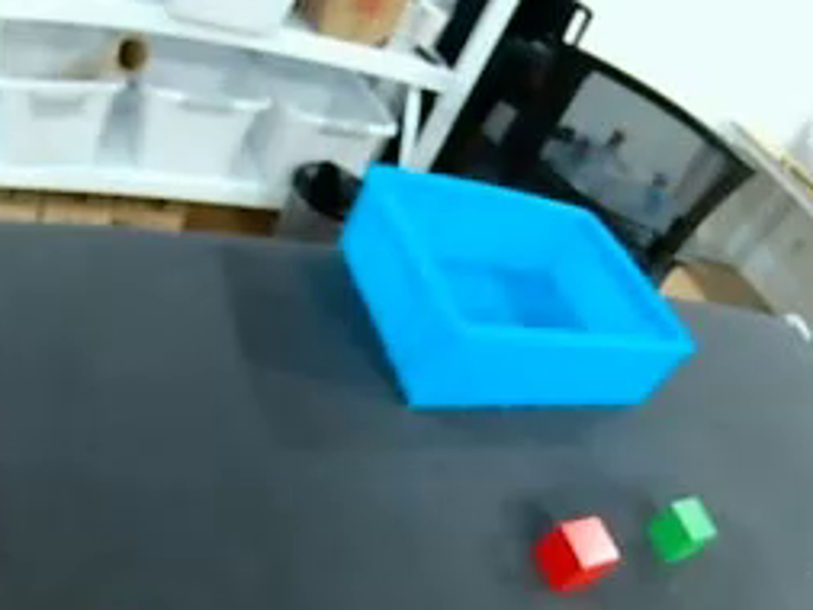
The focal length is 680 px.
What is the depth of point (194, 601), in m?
0.265
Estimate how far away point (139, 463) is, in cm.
29.8
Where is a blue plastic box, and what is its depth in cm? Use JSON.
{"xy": [502, 296], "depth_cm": 54.2}
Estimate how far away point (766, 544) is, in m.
0.478
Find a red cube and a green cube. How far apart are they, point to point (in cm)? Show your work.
Red cube: at (573, 553), depth ≈ 34.7 cm
Green cube: at (679, 531), depth ≈ 40.3 cm
Gap in the image plane ≈ 8.7 cm
Depth gap = 40.3 − 34.7 = 5.6 cm
Straight-line distance = √(gap in the image plane² + depth gap²) = √(8.7² + 5.6²) = 10.3 cm
